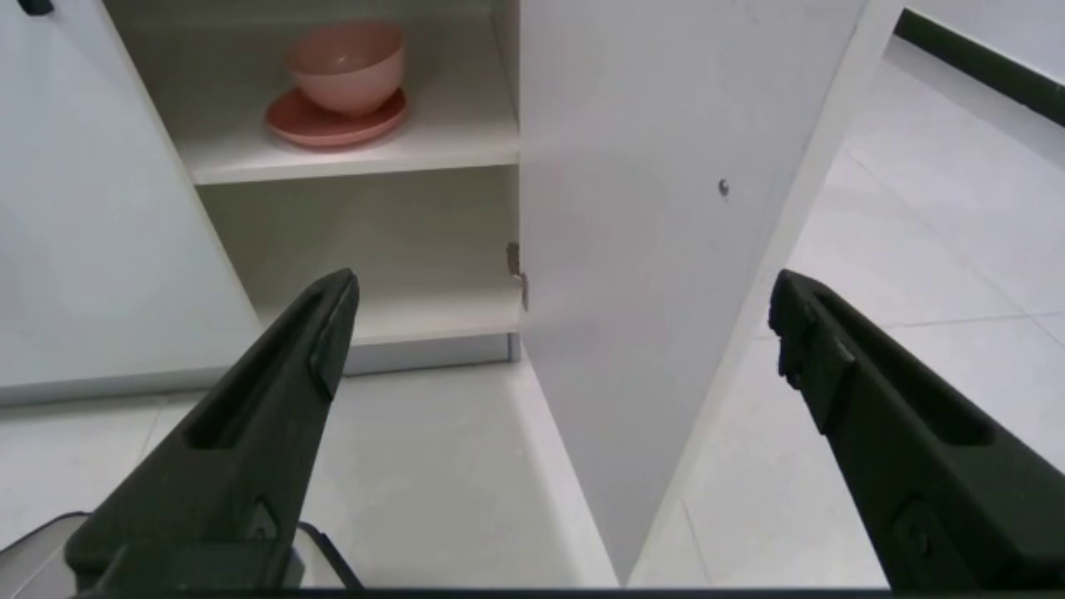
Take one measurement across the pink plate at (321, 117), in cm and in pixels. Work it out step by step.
Real span ≈ 16.6 cm
Endpoints: (267, 117), (401, 119)
Span in pixels = √((401 - 267)² + (119 - 117)²) = 134 px
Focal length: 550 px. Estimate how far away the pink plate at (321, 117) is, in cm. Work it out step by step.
Depth = focal length × real span / span in pixels = 550 × 16.6 / 134 = 68.1 cm
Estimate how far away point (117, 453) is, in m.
0.820
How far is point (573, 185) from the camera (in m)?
0.476
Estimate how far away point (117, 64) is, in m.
0.505
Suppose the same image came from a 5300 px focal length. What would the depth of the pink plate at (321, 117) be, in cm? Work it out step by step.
Depth = focal length × real span / span in pixels = 5300 × 16.6 / 134 = 656.6 cm
